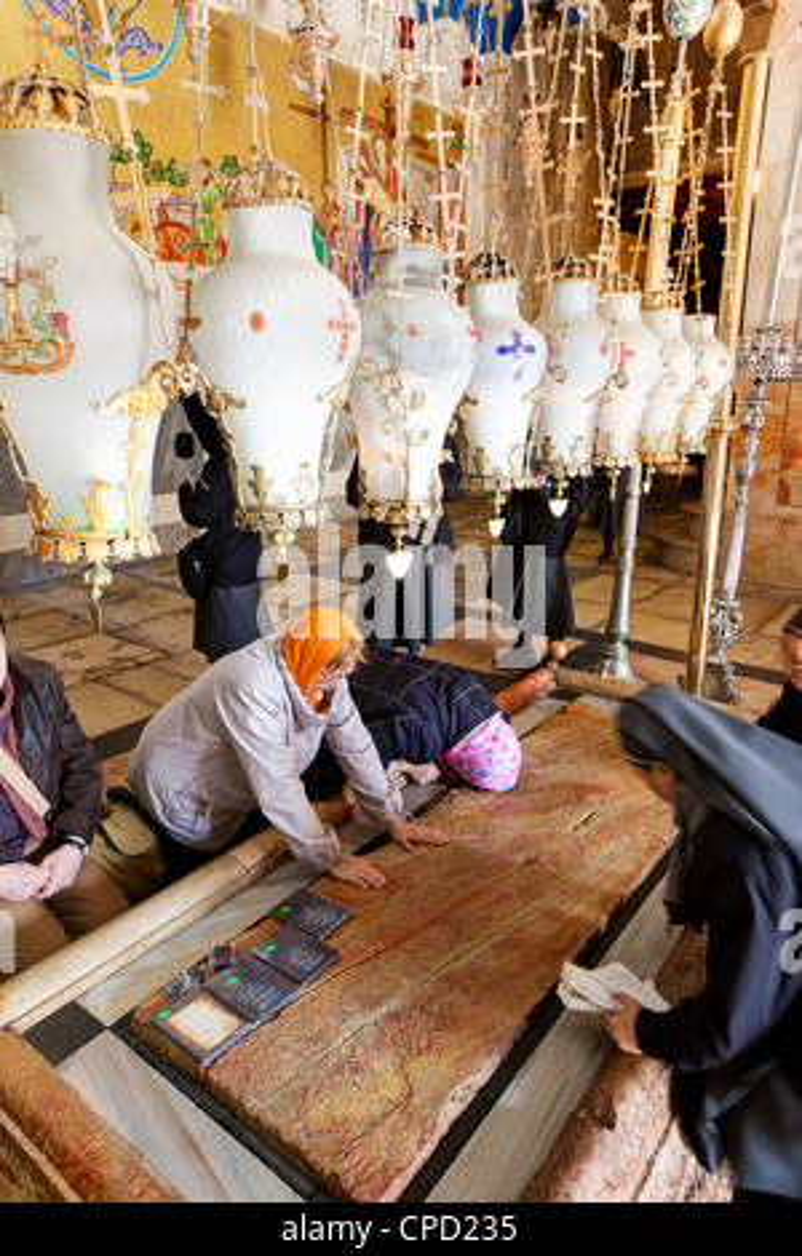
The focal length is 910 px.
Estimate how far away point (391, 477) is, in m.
1.88
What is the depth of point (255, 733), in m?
2.80
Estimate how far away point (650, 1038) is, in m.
2.02
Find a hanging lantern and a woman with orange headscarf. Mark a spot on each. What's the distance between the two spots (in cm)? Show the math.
Hanging lantern: at (276, 348), depth ≈ 156.1 cm
Woman with orange headscarf: at (268, 752), depth ≈ 281.5 cm
Gap in the image plane ≈ 88.3 cm
Depth gap = 281.5 − 156.1 = 125.4 cm
Distance = √(gap in the image plane² + depth gap²) = √(88.3² + 125.4²) = 153.4 cm
